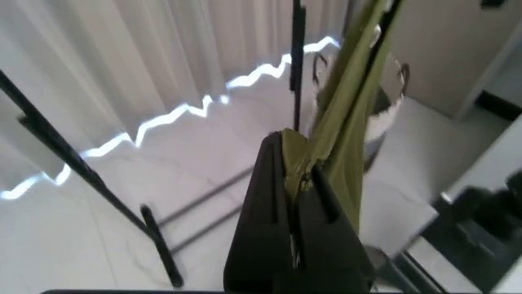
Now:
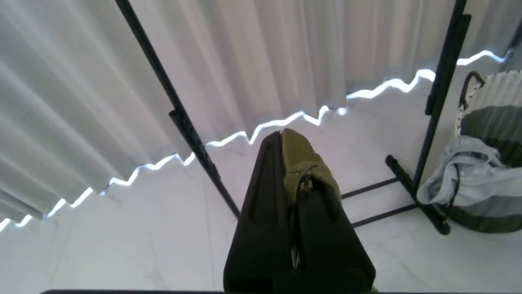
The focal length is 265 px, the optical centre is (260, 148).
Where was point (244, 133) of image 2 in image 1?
[126, 135]
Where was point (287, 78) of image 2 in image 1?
[164, 72]
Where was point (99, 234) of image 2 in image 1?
out of view
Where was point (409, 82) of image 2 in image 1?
[277, 66]
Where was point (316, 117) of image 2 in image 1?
[201, 107]
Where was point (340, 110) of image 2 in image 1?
[223, 99]
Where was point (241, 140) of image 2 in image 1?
[125, 144]
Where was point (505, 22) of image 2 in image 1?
[336, 15]
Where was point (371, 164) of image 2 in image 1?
[257, 143]
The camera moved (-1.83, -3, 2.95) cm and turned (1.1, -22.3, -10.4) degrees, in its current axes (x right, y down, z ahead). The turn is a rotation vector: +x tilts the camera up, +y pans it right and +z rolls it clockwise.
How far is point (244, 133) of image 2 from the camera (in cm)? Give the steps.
Match in image 1: (126, 135)
Lens distortion: small
Without the rotation = (126, 135) rotated by (-1.1, 22.3, 10.4) degrees = (242, 129)
Shift in y = 129 - 133 = -4 px, too small to triangulate
Estimated depth: about 159.7 cm
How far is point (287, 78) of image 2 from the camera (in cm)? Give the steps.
Match in image 1: (164, 72)
Lens distortion: small
Without the rotation = (164, 72) rotated by (-1.1, 22.3, 10.4) degrees = (284, 75)
Shift in x = 284 - 287 = -3 px, too small to triangulate
Estimated depth: about 145.7 cm
